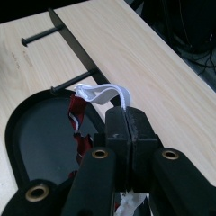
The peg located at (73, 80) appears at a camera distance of 17.3 cm.
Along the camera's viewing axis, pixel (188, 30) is 130.9 cm out.
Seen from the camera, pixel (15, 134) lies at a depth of 33.2 cm.
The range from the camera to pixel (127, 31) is 48.7 cm.
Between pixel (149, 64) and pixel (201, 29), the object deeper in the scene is pixel (201, 29).
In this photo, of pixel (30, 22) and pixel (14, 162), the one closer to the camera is pixel (14, 162).
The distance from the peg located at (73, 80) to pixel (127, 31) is 36.4 cm.
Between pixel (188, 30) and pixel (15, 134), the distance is 132.6 cm.
